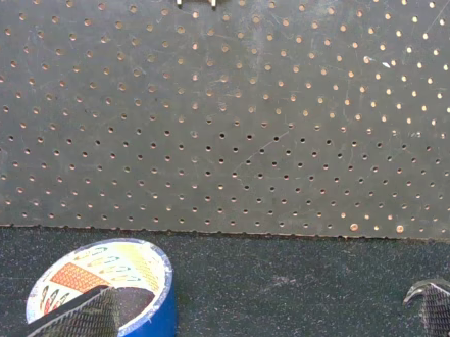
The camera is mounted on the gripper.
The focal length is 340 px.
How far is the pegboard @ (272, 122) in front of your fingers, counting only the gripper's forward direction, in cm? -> Looks like 23 cm.
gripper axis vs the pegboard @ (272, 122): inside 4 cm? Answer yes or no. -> Yes
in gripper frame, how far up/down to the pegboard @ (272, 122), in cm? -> Shift 2 cm down.
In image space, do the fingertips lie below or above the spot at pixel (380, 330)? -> In the shot, the fingertips are above the spot at pixel (380, 330).
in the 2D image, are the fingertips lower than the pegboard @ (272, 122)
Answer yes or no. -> Yes.
